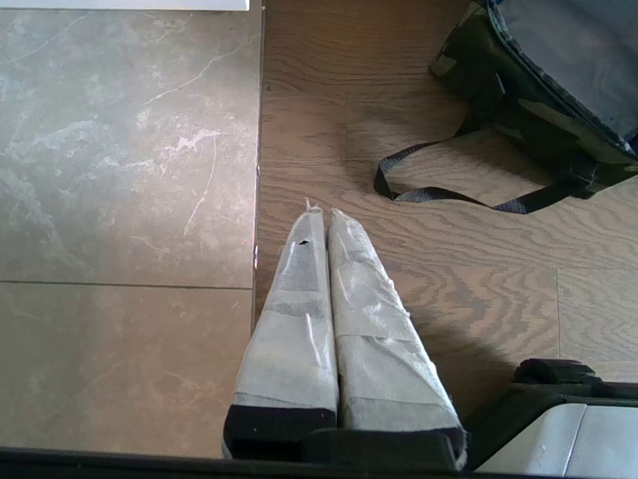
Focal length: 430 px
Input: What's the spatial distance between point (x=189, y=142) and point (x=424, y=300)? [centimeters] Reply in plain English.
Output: The distance separating point (x=189, y=142) and point (x=424, y=300) is roughly 42.2 cm.
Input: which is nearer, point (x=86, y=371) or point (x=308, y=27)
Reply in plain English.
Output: Looking at point (x=86, y=371) and point (x=308, y=27), what sits nearer the lens is point (x=86, y=371).
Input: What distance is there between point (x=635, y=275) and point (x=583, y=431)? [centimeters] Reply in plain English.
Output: As the crow flies, point (x=635, y=275) to point (x=583, y=431) is 38.8 cm.
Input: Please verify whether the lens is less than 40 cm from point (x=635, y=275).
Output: No
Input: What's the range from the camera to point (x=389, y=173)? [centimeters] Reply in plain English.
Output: Along the camera's viewing axis, point (x=389, y=173) is 65.7 cm out.
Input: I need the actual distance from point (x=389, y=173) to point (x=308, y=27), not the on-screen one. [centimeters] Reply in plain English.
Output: The distance from point (x=389, y=173) to point (x=308, y=27) is 26.5 cm.
